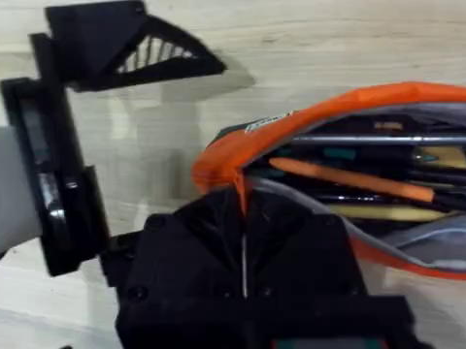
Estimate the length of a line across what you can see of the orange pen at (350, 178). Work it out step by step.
Physical span ~ 11.3 cm
Edges: (269, 161), (434, 196)
Span in the image = sqrt((434 - 269)**2 + (196 - 161)**2) = 169 px
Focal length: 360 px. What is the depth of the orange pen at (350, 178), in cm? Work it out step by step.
Distance from the camera = focal length * physical span / span in the image = 360 * 11.3 / 169 = 24.1 cm
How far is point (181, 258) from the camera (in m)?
0.125
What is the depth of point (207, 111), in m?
0.323
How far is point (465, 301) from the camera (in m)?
0.271
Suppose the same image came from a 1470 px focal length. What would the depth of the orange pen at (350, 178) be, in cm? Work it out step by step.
Distance from the camera = focal length * physical span / span in the image = 1470 * 11.3 / 169 = 98.3 cm
